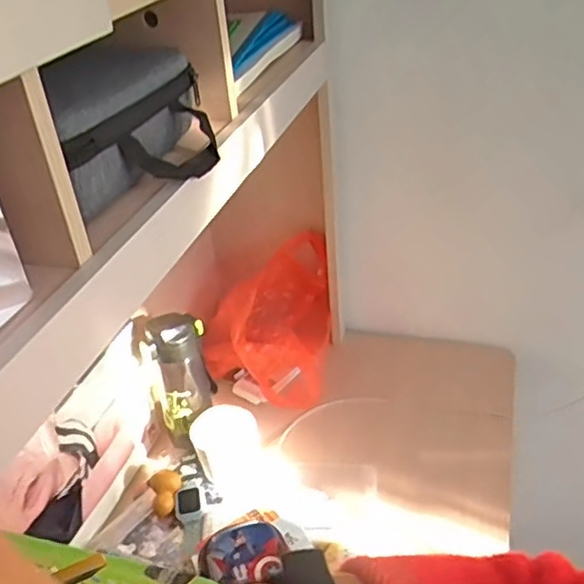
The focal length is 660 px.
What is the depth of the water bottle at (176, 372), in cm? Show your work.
Edges: (160, 315), (190, 449)
Actual span: about 19.8 cm
Span in pixels = sqrt((190 - 160)^2 + (449 - 315)^2) = 137 px
Depth = focal length * actual span / span in pixels = 660 * 19.8 / 137 = 95.4 cm
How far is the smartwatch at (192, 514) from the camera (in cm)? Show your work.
Edges: (191, 484), (188, 550)
Actual span: about 8.8 cm
Span in pixels = sqrt((191 - 188)^2 + (550 - 484)^2) = 66 px
Depth = focal length * actual span / span in pixels = 660 * 8.8 / 66 = 88.0 cm
